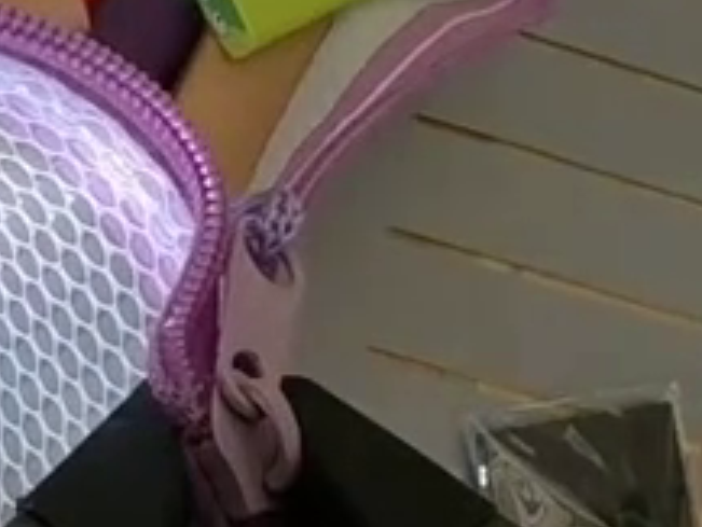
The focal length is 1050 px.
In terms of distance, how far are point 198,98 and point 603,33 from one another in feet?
0.407

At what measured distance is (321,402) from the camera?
101 mm

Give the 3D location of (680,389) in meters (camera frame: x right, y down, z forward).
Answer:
(0.087, 0.034, 0.313)

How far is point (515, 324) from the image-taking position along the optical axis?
30.0cm

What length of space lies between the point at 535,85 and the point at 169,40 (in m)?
0.107

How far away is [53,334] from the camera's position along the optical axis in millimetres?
116

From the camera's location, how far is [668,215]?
0.320 meters

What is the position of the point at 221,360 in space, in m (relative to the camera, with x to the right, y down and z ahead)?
(-0.012, 0.009, 0.093)

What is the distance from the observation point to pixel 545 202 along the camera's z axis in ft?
1.011

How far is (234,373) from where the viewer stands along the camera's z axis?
0.093 m

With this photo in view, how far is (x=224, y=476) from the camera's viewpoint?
0.090 m

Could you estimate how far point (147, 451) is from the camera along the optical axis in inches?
3.31

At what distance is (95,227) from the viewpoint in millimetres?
110

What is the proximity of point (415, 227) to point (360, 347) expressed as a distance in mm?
36

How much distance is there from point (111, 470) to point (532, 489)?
0.743 ft

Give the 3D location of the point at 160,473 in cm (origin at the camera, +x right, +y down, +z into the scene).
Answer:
(-1.5, 1.6, 8.0)

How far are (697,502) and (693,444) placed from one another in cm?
1.5

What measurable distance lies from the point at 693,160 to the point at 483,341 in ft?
0.277
